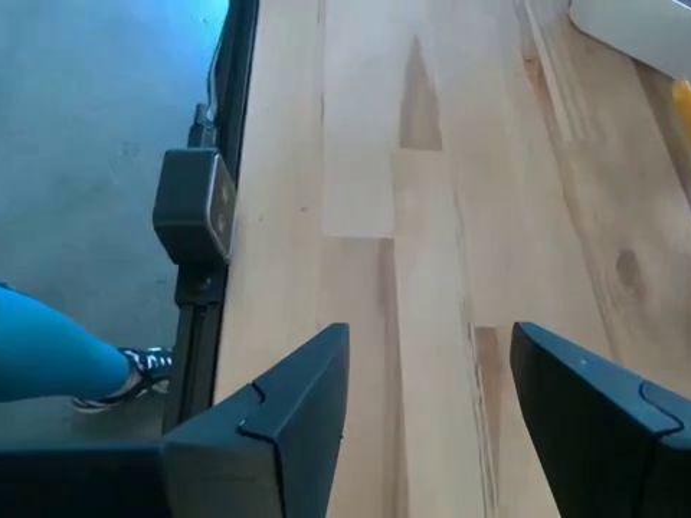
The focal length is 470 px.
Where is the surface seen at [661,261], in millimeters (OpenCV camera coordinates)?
(211, 2, 290)

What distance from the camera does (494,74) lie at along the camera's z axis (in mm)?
357

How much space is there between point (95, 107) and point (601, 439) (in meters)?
1.519

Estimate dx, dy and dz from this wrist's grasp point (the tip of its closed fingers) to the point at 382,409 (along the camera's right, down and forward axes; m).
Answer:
(-0.003, 0.059, 0.132)

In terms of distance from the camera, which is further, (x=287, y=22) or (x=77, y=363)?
(x=77, y=363)

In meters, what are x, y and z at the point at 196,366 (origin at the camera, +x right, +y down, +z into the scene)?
(-0.074, 0.054, 0.244)

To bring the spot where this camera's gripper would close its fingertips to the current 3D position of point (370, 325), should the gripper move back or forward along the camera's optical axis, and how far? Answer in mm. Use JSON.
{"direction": "forward", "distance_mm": 152}

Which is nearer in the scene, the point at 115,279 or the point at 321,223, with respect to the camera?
the point at 321,223

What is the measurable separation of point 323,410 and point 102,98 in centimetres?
150.4

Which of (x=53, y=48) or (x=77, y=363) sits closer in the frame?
(x=77, y=363)

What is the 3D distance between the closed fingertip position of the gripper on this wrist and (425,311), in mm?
160

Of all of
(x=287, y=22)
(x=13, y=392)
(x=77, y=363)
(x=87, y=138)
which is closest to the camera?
(x=287, y=22)

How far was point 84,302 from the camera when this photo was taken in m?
1.084

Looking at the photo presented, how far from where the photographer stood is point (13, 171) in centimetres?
122.6

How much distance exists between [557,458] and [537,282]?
0.215 metres

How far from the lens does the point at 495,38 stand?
14.84 inches

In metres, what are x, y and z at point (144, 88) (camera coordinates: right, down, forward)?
(-0.562, -0.481, 1.375)

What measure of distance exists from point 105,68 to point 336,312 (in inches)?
56.91

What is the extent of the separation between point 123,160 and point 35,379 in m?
0.717

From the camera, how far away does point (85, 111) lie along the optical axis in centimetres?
132.4

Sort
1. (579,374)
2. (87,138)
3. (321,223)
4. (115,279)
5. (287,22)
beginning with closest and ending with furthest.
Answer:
(579,374)
(321,223)
(287,22)
(115,279)
(87,138)

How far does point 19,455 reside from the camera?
0.121 ft

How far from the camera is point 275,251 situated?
0.276m

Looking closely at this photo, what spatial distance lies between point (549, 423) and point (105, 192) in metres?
1.306

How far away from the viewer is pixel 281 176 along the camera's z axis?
0.300 meters

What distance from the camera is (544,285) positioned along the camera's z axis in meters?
0.277

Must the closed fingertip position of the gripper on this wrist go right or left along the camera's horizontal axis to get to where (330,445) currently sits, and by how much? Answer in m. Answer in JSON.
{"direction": "left", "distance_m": 0.024}
